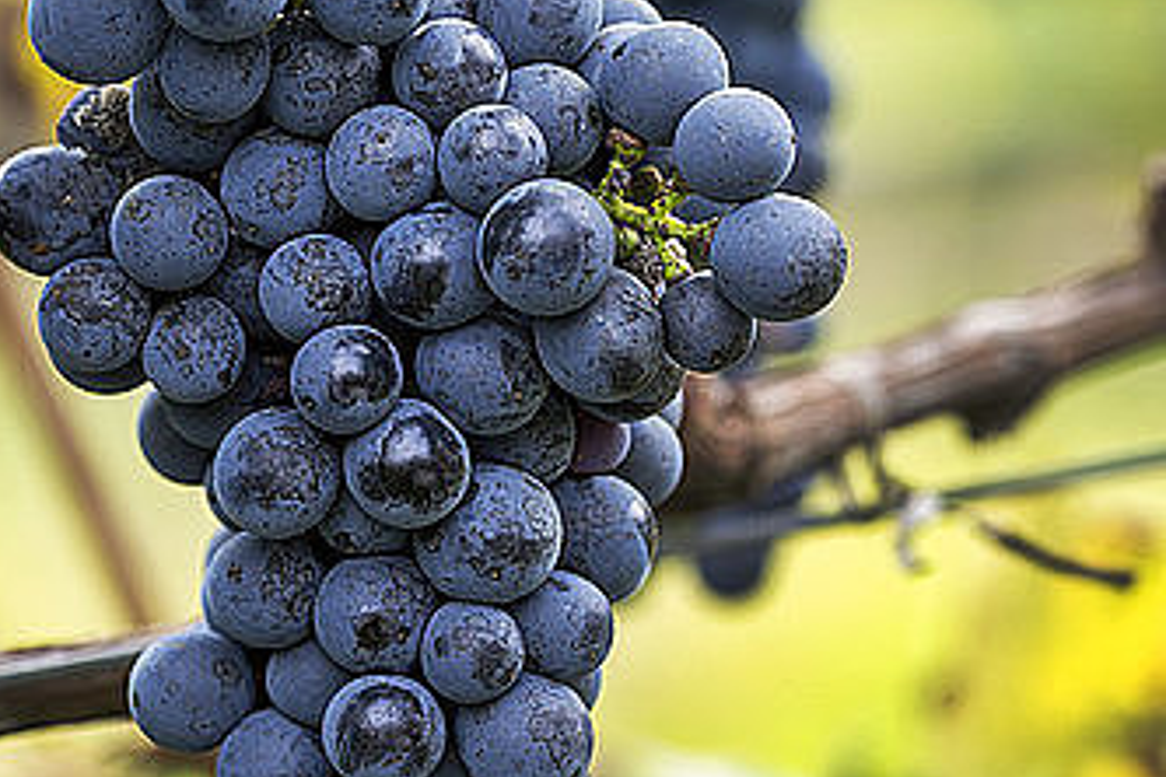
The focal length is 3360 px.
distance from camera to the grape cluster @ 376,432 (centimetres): 33
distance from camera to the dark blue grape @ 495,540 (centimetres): 33
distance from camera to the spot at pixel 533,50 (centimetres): 34
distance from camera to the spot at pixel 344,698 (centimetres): 33
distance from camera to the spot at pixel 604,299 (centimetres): 33
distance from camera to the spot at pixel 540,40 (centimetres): 34
